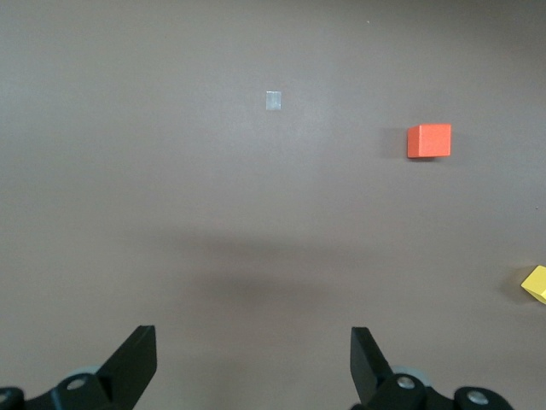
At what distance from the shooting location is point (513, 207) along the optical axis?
56.6 cm

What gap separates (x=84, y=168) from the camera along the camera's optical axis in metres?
0.56

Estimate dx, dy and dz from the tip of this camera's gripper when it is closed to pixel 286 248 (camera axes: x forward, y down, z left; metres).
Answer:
(0.411, 0.006, -0.029)

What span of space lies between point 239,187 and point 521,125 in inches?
19.10

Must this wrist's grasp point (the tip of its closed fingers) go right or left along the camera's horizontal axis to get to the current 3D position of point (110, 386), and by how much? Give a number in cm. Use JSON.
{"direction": "left", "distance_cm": 4.6}

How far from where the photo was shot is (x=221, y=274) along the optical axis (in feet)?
1.91

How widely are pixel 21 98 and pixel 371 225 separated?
625 millimetres

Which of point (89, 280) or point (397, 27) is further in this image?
point (89, 280)

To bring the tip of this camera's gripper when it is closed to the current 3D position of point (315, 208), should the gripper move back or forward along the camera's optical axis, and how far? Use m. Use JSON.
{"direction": "forward", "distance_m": 0.403}

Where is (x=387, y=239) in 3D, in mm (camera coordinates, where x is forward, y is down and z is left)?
(573, 53, -195)

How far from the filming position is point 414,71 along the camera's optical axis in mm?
539

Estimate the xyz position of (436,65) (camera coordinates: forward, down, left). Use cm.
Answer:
(53.7, -23.5, -26.3)

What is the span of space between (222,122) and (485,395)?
518 millimetres

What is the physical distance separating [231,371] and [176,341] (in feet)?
0.38

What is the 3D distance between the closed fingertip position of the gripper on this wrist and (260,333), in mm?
460

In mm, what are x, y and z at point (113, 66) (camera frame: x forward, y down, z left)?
(538, -234, 267)

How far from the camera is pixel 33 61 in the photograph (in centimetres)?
53.7

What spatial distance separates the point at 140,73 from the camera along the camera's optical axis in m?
0.54

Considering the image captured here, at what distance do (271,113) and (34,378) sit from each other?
647 millimetres

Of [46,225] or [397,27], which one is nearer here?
[397,27]

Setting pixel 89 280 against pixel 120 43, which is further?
pixel 89 280

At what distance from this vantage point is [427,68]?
538mm

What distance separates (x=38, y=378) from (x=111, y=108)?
51.2 cm

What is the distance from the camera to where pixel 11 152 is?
21.88 inches

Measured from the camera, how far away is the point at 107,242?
574mm
